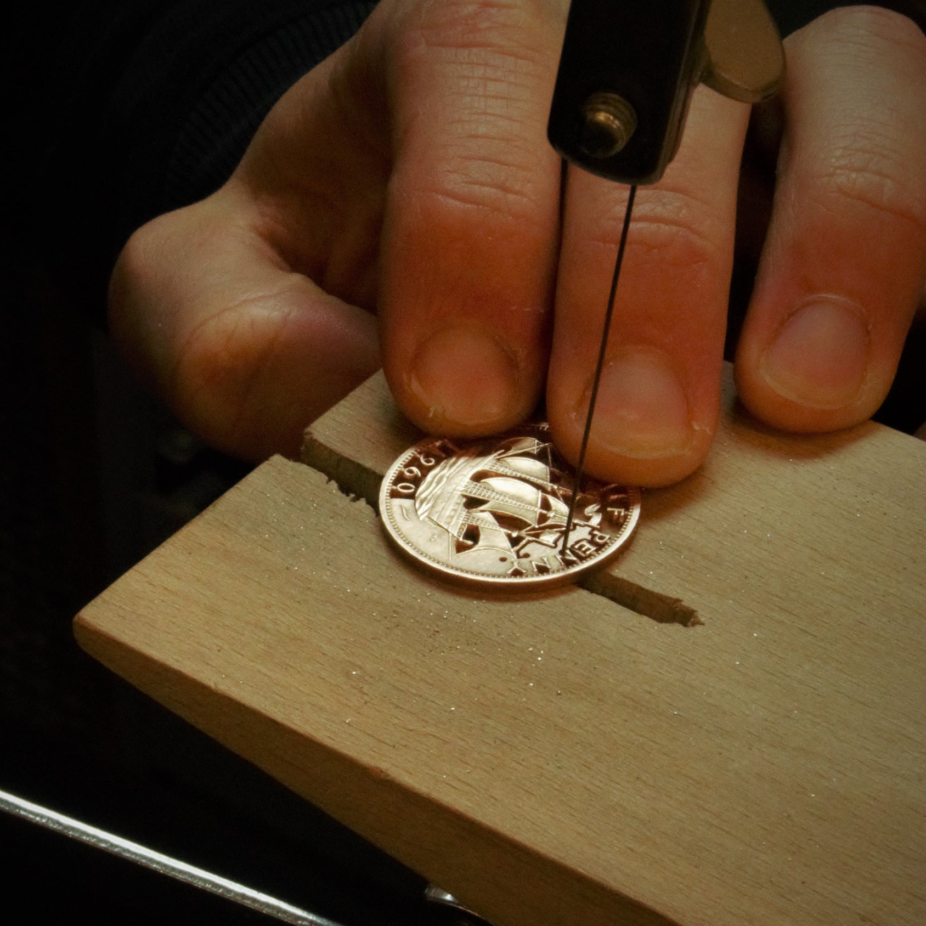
Straight-line distance, the penny coin seen at 503,510 to the jeweller's saw blade seen at 600,366? I need it in m. Answer: about 0.018 meters
What is the depth value of the jeweller's saw blade seen at 600,366? I need it in m. Answer: about 0.175 meters
In the real world, how long is the penny coin seen at 503,510? I need it in m. Answer: about 0.025 meters
